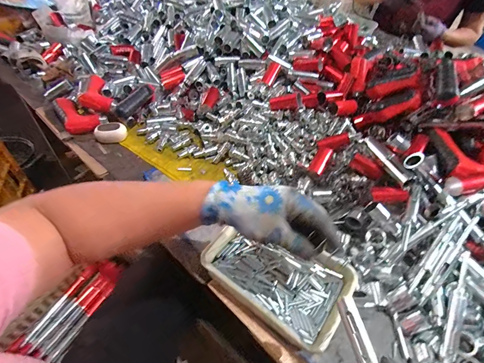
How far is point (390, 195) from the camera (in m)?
0.48
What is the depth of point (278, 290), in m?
0.40
